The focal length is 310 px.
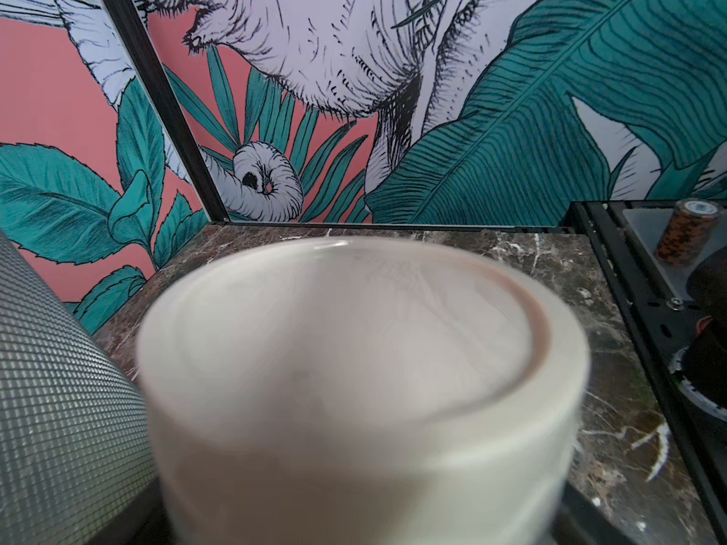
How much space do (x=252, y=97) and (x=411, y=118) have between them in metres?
0.29

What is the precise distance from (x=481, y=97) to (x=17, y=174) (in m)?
0.66

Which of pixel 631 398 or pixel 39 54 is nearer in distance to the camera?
pixel 631 398

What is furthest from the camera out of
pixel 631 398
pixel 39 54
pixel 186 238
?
pixel 186 238

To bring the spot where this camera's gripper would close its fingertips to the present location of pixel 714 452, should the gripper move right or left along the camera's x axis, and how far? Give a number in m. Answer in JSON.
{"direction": "right", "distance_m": 0.278}

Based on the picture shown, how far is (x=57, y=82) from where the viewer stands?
1.438 ft

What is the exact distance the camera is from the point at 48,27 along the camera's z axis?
42.4 centimetres

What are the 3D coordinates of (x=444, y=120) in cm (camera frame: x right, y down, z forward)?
(12.8, -22.7, 48.3)

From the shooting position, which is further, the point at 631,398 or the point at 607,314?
the point at 607,314

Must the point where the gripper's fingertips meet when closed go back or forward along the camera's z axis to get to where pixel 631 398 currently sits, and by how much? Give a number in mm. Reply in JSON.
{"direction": "forward", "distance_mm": 197}

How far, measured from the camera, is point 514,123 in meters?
0.46

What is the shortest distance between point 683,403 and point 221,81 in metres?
0.74

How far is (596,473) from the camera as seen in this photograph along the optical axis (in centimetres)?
25.7

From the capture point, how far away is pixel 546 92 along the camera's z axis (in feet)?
1.40

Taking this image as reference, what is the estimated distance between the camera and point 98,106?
0.49 m

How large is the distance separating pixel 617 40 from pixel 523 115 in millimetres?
119

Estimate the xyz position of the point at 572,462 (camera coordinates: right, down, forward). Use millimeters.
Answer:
(175, 149, 264)

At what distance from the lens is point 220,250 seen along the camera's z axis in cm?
58.7

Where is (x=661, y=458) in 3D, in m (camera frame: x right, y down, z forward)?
(0.243, 0.142, 0.258)

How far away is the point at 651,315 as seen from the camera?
13.37 inches

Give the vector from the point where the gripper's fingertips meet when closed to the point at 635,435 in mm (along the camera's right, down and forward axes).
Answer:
(236, 83, 175)

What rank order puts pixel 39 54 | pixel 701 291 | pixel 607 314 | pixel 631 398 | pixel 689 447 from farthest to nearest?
1. pixel 39 54
2. pixel 607 314
3. pixel 631 398
4. pixel 689 447
5. pixel 701 291

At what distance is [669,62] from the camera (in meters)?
0.38

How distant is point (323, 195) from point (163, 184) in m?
0.32

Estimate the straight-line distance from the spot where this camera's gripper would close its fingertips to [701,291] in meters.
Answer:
0.28

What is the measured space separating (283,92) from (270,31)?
8.3cm
